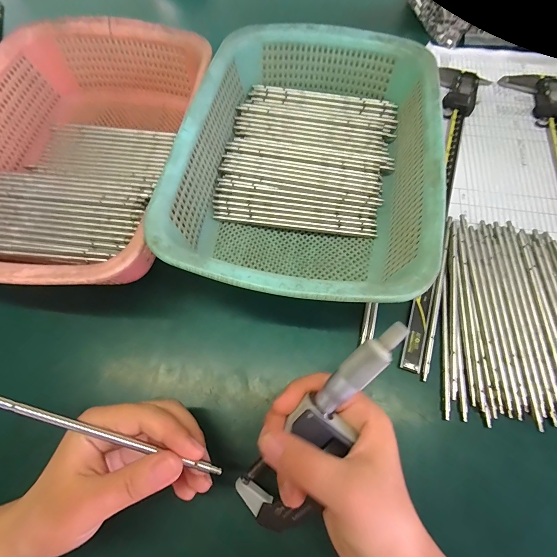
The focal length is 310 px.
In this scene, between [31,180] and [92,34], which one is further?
[92,34]

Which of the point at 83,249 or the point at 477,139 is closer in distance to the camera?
the point at 83,249

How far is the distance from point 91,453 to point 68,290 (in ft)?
0.560

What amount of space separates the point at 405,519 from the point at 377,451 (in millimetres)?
34

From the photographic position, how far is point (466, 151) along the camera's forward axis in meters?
0.343

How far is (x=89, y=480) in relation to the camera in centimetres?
17.3

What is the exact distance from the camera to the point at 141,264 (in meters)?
0.285

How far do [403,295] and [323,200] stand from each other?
0.146m

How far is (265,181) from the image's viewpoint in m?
0.318

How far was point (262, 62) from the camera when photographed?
0.347 metres

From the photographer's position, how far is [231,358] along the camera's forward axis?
278mm

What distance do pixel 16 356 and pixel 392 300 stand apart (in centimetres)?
32.8

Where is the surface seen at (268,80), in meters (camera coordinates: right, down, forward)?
(-0.012, -0.233, 0.364)

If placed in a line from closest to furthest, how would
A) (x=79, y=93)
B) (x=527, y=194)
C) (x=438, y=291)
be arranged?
1. (x=438, y=291)
2. (x=527, y=194)
3. (x=79, y=93)

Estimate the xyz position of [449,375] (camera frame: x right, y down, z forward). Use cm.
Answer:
(14.3, 8.1, 25.9)

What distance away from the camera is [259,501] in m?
0.206

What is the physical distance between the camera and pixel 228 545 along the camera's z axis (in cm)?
22.6

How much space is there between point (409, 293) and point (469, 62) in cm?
38.1

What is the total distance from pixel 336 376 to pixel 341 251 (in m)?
0.146

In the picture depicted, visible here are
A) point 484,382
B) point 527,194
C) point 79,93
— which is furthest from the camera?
point 79,93

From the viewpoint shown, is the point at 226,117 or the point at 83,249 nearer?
the point at 83,249

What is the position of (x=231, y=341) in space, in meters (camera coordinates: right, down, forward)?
(-0.043, 0.057, 0.282)

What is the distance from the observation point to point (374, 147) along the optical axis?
33.2 centimetres
